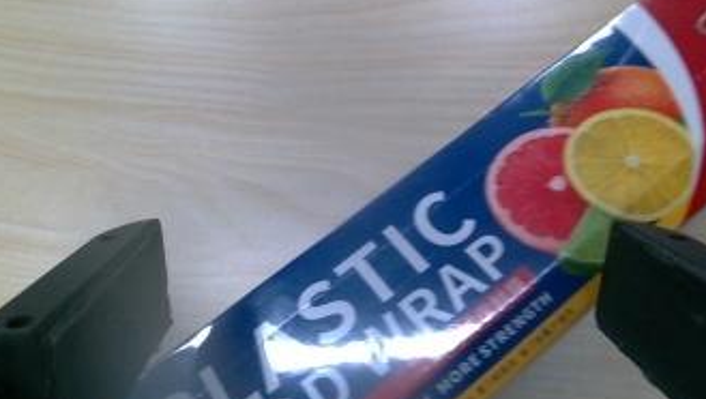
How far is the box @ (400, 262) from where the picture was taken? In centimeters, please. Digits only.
10.7
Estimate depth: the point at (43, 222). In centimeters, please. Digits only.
17.5
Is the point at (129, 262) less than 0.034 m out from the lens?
No
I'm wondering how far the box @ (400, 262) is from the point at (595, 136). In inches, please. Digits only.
2.3
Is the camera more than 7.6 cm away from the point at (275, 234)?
Yes
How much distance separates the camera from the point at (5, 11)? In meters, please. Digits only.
0.219
